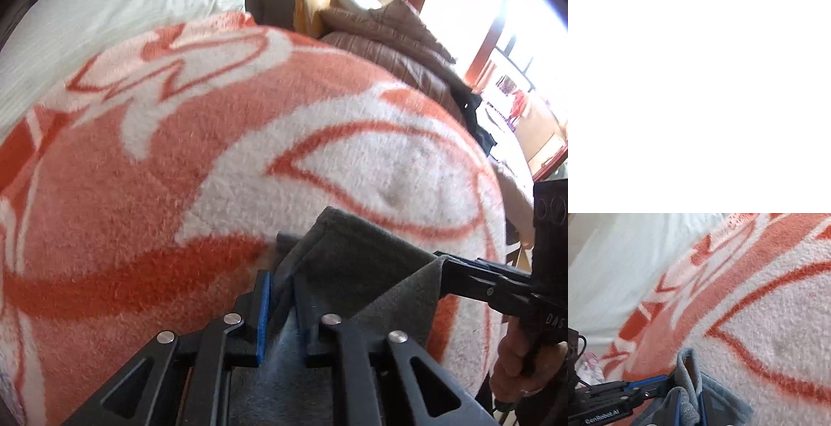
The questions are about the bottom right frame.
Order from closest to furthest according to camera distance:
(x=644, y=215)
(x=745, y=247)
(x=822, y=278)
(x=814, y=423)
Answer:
(x=814, y=423), (x=822, y=278), (x=745, y=247), (x=644, y=215)

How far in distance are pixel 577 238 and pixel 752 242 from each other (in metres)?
0.728

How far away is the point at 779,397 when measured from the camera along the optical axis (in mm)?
125

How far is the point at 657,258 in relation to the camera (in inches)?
20.58

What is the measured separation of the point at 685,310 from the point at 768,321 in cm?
20.3

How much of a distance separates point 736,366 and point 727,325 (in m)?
0.064

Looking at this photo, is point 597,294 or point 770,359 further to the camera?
point 597,294

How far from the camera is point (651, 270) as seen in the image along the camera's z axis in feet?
1.739

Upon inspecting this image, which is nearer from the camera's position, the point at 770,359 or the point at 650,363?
the point at 770,359

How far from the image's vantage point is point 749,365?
175 mm

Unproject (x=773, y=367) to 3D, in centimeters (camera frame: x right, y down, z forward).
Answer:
(6.9, 4.2, 15.0)

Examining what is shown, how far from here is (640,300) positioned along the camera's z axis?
0.546 meters

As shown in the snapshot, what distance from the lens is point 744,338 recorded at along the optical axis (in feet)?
0.659

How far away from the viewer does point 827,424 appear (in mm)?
81

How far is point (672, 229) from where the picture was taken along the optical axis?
0.505 metres

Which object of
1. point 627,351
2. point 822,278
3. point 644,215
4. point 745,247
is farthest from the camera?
point 627,351

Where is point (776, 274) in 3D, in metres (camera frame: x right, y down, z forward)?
(0.100, -0.062, 0.213)

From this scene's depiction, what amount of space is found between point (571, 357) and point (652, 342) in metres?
0.260

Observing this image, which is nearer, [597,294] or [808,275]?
[808,275]

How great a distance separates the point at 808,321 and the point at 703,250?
0.437 m

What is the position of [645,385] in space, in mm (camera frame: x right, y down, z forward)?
(-65, 77, 194)

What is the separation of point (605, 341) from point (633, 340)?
0.110 metres

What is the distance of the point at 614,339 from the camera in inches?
22.07
